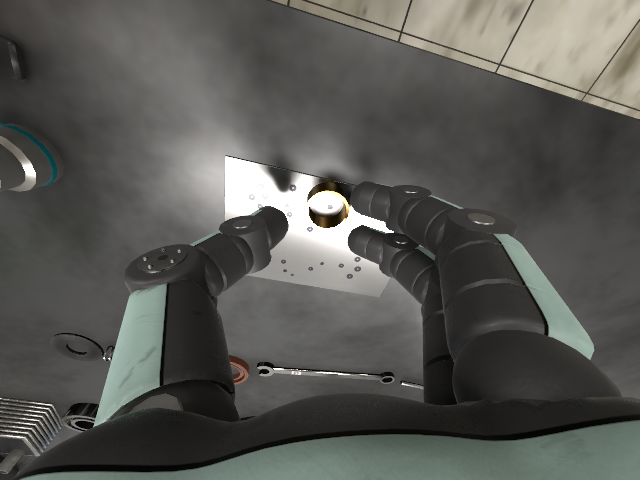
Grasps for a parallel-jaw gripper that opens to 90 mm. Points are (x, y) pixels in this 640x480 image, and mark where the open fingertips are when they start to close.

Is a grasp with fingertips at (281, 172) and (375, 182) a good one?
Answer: No

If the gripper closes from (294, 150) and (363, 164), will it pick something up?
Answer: No

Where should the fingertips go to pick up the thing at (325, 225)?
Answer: [[293, 206], [360, 199]]

